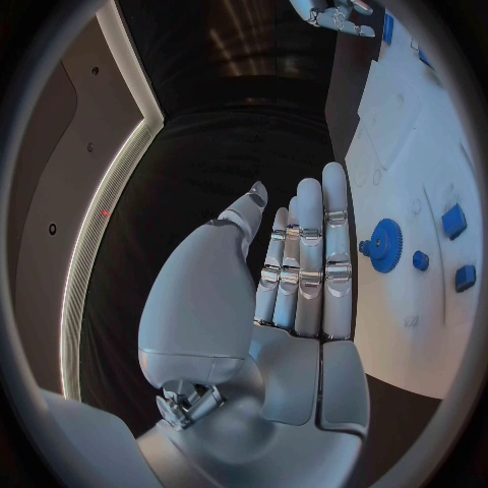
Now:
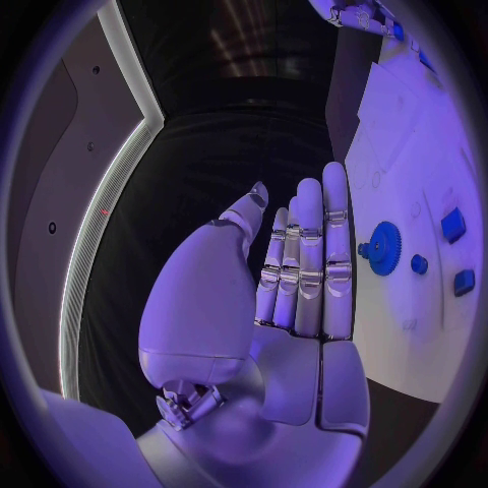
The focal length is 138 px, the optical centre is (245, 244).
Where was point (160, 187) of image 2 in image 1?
[160, 187]
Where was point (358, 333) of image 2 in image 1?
[360, 330]
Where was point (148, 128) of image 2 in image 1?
[148, 128]
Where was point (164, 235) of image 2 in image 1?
[164, 235]
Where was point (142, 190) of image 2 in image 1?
[142, 190]
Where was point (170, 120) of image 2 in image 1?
[169, 120]
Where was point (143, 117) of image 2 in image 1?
[143, 117]
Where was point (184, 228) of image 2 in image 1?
[184, 227]
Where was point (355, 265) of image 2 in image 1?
[356, 263]
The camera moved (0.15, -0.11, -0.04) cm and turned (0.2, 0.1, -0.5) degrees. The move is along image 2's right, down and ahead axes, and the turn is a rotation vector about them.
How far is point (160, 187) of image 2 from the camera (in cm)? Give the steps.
Match in image 1: (160, 187)
Lens distortion: too large to triangulate
Estimated depth ≈ 84.3 cm
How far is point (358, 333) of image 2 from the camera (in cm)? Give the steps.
Match in image 1: (360, 330)
Lens distortion: too large to triangulate
Estimated depth ≈ 16.4 cm
